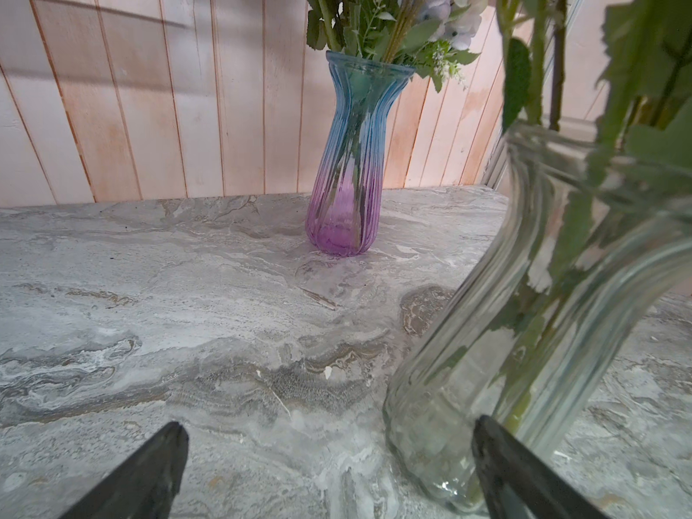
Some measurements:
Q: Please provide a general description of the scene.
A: Glass containers holding plant stems and leaves stand on a grey, marbled surface. Behind them is a wall of vertical panels in pale pink and peach tones. The dark tips of a gripper are visible at the lower edge of the image.
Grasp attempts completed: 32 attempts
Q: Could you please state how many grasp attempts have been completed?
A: A total of 32 grasp attempts have been completed.
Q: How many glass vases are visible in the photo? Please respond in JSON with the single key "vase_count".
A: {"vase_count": 2}
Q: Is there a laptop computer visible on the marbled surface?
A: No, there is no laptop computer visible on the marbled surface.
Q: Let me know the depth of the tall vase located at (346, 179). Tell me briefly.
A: About 36.4 centimeters from the camera.
